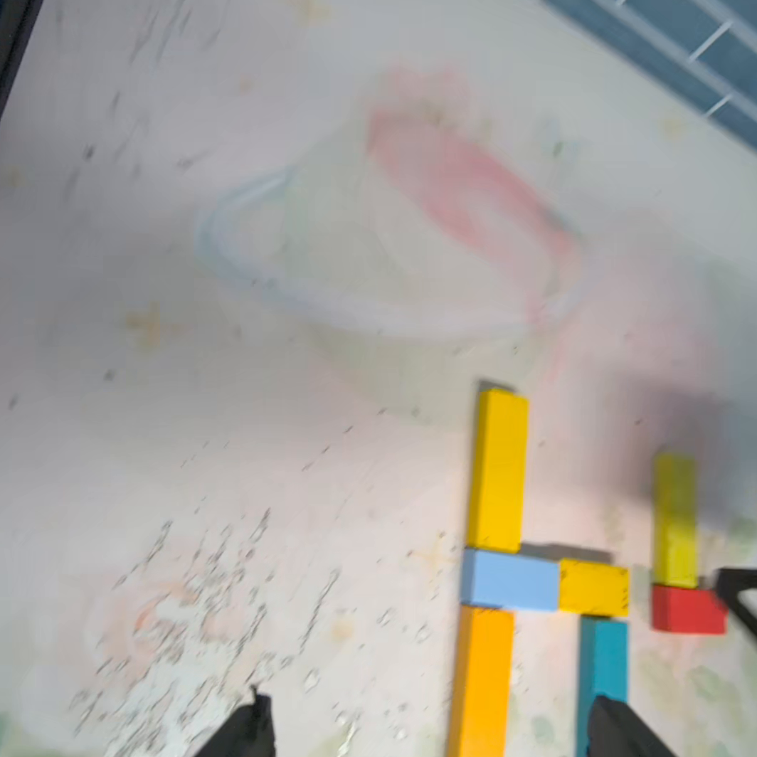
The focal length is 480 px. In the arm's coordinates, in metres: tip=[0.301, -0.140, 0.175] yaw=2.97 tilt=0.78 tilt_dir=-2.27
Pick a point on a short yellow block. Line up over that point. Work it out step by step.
Short yellow block: at (594, 585)
Spot straight below the gripper: (286, 599)
Offset right in the picture ≈ 0.186 m
Offset up in the picture ≈ 0.000 m
Picture right, in the arm's axes = (cos(yaw), sin(yaw)) = (cos(2.97), sin(2.97)) = (-0.985, 0.171)
Picture up, in the arm's axes = (-sin(yaw), cos(yaw)) = (-0.171, -0.985)
Move = offset right × picture right + offset up × picture up = 0.186 × (-0.985, 0.171) + 0.000 × (-0.171, -0.985) = (-0.183, 0.032) m
Target = tip + move = (0.301, -0.140) + (-0.183, 0.032) = (0.118, -0.108) m
Length of the move = √((-0.183)² + 0.032²) = 0.186 m
Lined up already (within 0.02 m)? 0.186 ≥ 0.02, so no
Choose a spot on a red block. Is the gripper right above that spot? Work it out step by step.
Red block: at (689, 612)
Spot straight below the gripper: (286, 599)
Offset right in the picture ≈ 0.270 m
Offset up in the picture ≈ -0.021 m
Picture right, in the arm's axes = (cos(yaw), sin(yaw)) = (cos(2.97), sin(2.97)) = (-0.985, 0.171)
Picture up, in the arm's axes = (-sin(yaw), cos(yaw)) = (-0.171, -0.985)
Move = offset right × picture right + offset up × picture up = 0.270 × (-0.985, 0.171) + (-0.021) × (-0.171, -0.985) = (-0.262, 0.067) m
Target = tip + move = (0.301, -0.140) + (-0.262, 0.067) = (0.039, -0.073) m
Length of the move = √((-0.262)² + 0.067²) = 0.270 m
Lined up (within 0.02 m)? 0.270 ≥ 0.02, so no
